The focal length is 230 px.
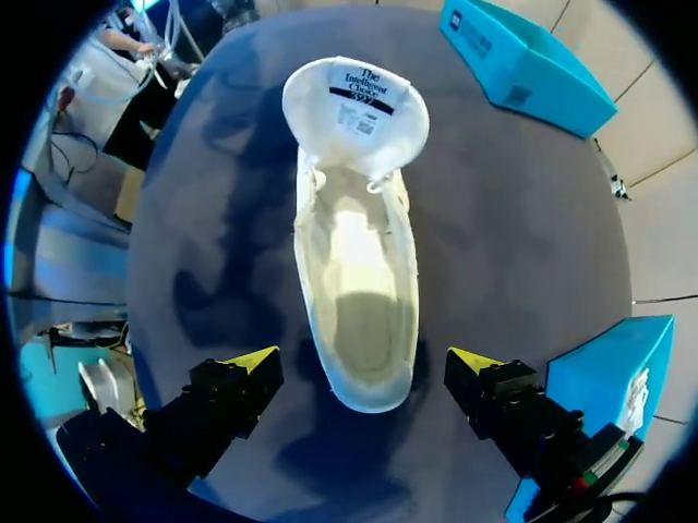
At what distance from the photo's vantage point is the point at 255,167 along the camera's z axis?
0.827 feet

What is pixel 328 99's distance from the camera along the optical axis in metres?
0.099

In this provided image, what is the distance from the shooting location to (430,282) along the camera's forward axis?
0.232 meters

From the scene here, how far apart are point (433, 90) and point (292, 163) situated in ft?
0.821

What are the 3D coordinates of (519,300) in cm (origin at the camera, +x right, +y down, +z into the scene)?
(18.6, 3.8, 22.9)

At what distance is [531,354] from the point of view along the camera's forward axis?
21.9 cm

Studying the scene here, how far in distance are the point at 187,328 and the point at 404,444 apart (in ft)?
0.994

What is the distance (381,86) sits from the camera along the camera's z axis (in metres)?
0.082

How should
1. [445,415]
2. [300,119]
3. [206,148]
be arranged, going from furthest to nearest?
[206,148] → [445,415] → [300,119]

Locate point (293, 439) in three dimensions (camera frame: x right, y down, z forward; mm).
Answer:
(-83, 204, 208)

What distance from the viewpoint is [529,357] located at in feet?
0.716

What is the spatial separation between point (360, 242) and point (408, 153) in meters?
0.116

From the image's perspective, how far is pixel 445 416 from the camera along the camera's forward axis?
0.211 meters

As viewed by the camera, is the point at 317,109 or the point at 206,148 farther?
the point at 206,148

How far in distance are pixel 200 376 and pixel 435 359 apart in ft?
0.711

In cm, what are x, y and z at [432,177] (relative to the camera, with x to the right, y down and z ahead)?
(8.1, -10.8, 24.9)

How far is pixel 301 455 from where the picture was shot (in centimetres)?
20.4

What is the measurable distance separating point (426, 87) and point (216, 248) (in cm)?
38.6

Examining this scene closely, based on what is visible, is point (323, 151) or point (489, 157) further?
point (489, 157)

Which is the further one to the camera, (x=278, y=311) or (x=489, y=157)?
(x=489, y=157)

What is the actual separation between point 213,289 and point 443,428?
0.318m

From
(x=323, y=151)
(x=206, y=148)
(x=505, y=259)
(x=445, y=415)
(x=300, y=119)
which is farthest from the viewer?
(x=206, y=148)

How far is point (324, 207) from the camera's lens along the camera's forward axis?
217mm
